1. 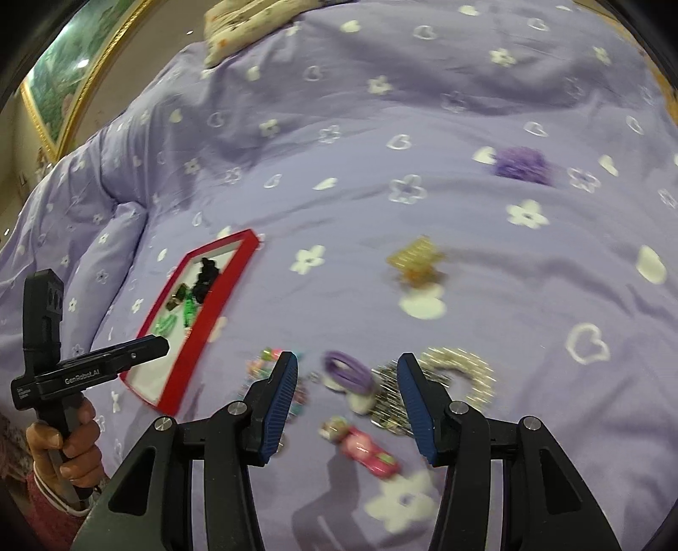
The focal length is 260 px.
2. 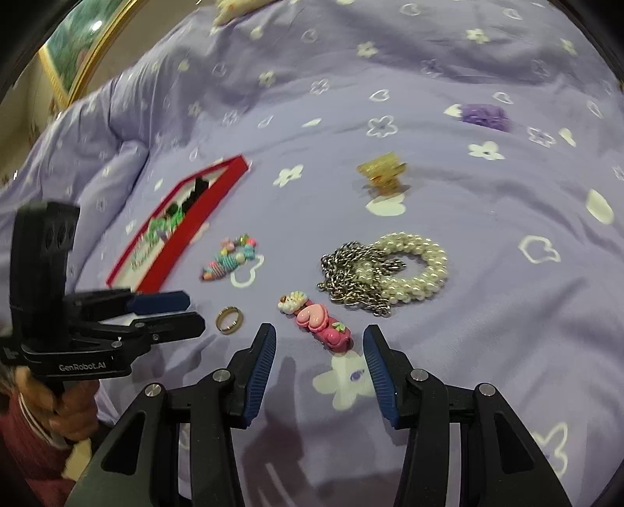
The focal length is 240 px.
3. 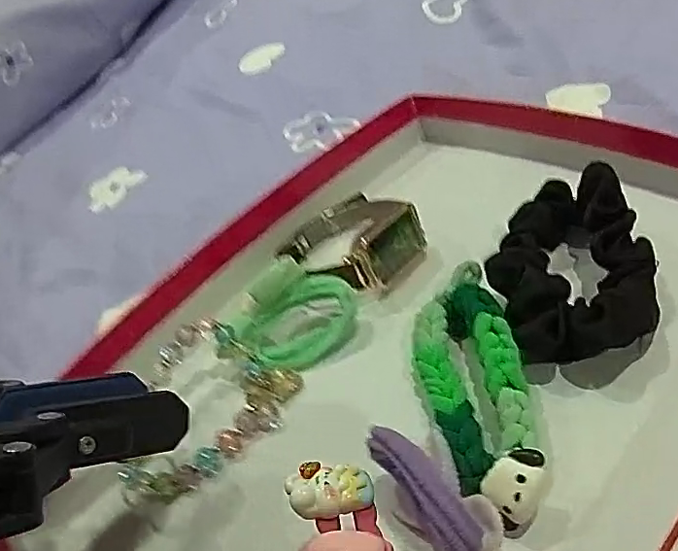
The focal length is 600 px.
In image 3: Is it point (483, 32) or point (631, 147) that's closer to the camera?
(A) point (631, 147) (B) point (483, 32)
(A) point (631, 147)
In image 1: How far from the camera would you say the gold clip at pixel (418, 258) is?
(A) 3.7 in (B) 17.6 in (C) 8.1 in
(C) 8.1 in
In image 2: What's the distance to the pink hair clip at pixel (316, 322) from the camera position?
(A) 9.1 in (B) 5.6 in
(B) 5.6 in
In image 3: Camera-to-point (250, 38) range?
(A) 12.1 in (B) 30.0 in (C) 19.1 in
(C) 19.1 in
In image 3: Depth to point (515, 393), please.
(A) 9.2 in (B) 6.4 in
(B) 6.4 in
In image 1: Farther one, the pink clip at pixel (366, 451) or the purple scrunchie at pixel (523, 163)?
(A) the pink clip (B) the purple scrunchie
(B) the purple scrunchie
